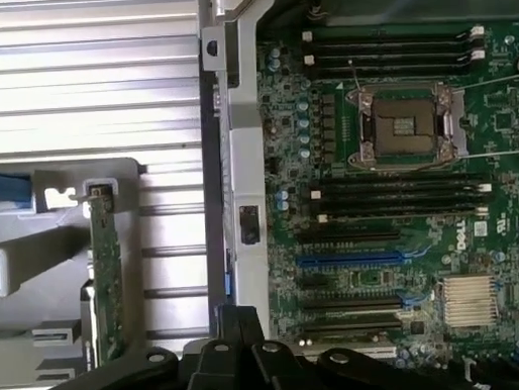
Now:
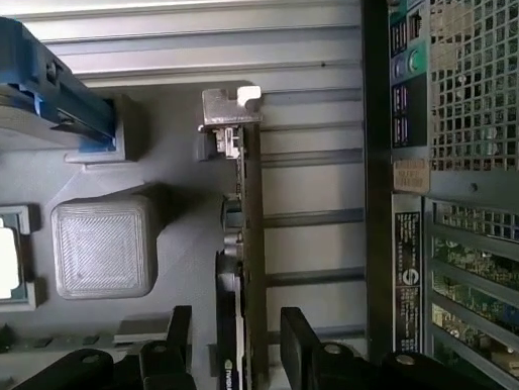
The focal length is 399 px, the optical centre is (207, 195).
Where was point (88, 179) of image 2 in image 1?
[22, 223]
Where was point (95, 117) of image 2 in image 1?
[9, 192]
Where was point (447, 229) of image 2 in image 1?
hidden
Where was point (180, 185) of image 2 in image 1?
[83, 228]
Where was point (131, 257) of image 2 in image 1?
out of view
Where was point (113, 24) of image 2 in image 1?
[41, 119]
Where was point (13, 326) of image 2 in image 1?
out of view
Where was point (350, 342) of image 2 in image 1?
[204, 339]
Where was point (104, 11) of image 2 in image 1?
[35, 110]
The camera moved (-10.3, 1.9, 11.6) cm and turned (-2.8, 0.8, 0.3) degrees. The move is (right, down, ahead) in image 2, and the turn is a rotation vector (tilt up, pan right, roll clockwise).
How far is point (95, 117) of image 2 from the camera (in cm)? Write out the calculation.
Same point in image 1: (9, 192)
Lens distortion: small
Without the rotation = (9, 192) rotated by (2.8, -0.8, -0.3) degrees = (2, 173)
Parallax in x = 2 - 95 = -93 px
Pixels from centre = 2 - 207 = -205 px
Depth = (focal length × move right - pixels from centre × move ahead) / parallax = (399 × (-10.3) - (-205) × 11.6) / (-93) = (-4109.7 - (-2378)) / (-93) = -1731.7 / (-93) = 18.6 cm
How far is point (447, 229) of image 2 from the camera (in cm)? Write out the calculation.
Same point in image 1: hidden, so can't triangulate
Estimated depth ≈ 22.4 cm
